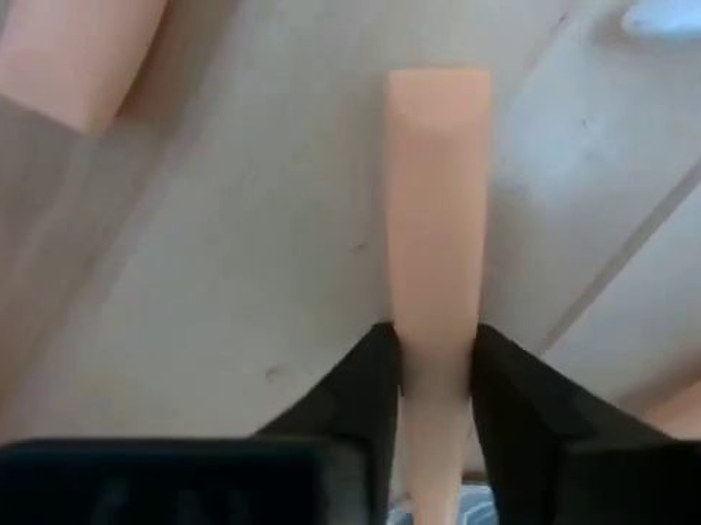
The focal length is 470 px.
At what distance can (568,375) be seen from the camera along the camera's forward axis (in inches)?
4.05

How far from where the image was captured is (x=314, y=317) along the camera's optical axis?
3.98 inches

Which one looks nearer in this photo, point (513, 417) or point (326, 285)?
point (513, 417)

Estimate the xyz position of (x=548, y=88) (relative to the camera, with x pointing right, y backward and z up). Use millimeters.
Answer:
(36, -84, 32)

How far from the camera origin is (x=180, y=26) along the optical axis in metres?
0.09

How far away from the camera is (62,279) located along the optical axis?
0.331ft

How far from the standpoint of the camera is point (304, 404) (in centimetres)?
6.9

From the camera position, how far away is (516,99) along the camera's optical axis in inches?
3.36

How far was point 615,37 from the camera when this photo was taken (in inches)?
3.19

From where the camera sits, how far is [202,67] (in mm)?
87

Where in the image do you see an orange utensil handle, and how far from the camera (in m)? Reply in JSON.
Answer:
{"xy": [435, 232], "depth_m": 0.085}

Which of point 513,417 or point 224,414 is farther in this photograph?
point 224,414

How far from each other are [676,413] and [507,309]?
0.165 ft

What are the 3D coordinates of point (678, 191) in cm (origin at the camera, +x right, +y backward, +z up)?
(6.5, -8.9, 1.4)

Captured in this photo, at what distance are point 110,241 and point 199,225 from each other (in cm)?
1.8

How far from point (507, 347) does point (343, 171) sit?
46 mm

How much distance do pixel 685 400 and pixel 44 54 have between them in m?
0.15
